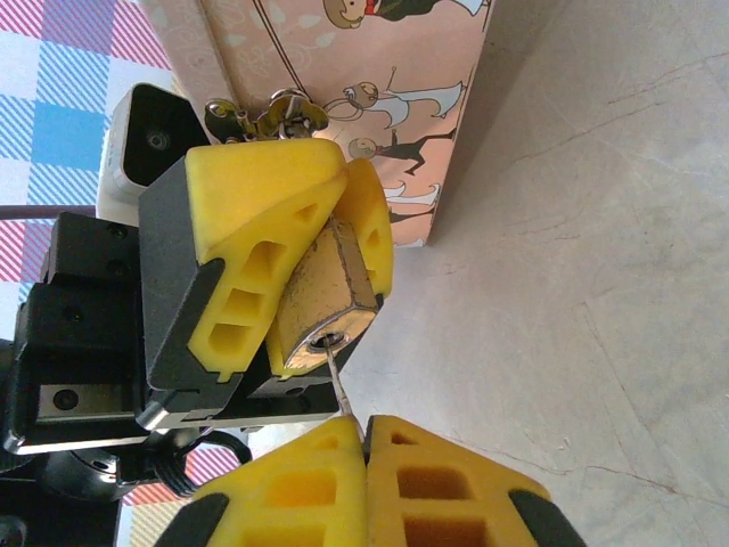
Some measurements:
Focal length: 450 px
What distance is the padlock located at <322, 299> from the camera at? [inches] 4.0 in
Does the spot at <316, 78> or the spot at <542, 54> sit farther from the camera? the spot at <542, 54>
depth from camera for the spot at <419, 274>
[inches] 10.0 in
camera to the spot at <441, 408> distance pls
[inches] 8.8 in
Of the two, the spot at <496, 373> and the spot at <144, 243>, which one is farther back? the spot at <496, 373>
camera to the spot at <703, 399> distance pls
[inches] 4.5 in
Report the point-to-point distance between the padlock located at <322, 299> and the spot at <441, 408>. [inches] 5.8 in
